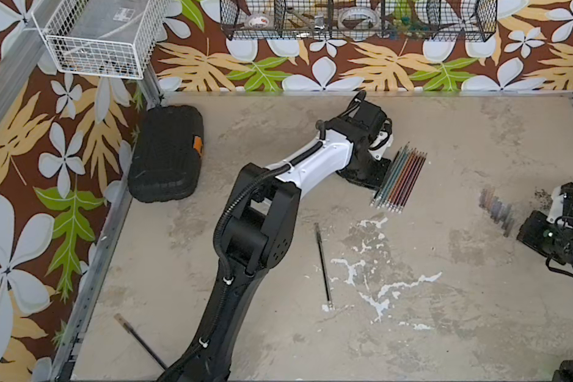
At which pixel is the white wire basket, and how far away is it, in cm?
(94, 33), 83.0 cm
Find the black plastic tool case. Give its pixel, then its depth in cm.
(167, 157), 101.9 cm
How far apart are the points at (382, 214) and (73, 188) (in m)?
0.644
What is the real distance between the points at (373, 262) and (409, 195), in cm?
18.3
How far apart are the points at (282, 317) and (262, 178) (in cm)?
37.4
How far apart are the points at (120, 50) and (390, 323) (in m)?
0.698
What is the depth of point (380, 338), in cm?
83.7
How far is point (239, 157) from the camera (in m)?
1.100
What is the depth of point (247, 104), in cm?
123.7
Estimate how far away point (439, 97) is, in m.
1.246
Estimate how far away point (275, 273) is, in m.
0.923
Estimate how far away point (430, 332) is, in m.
0.845
